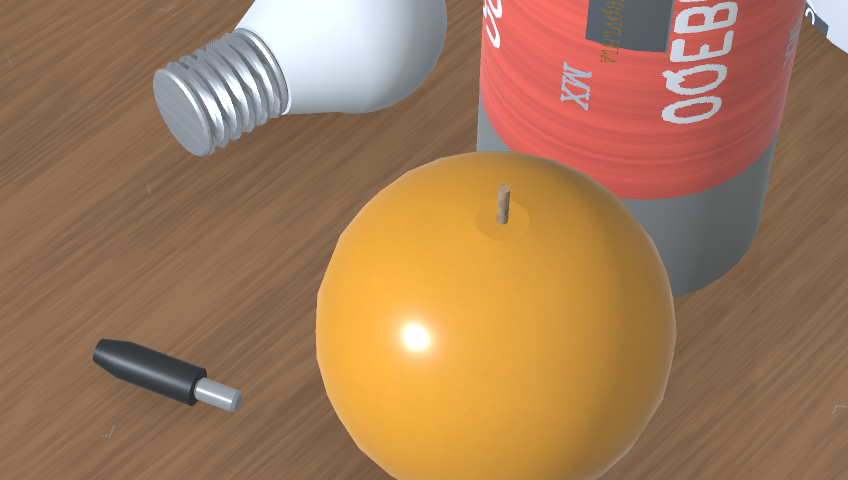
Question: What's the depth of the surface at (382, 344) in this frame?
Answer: ~45.5 cm

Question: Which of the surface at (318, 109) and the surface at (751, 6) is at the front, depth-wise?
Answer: the surface at (751, 6)

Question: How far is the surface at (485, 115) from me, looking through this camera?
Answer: ~52.9 cm

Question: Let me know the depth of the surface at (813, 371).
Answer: ~52.8 cm

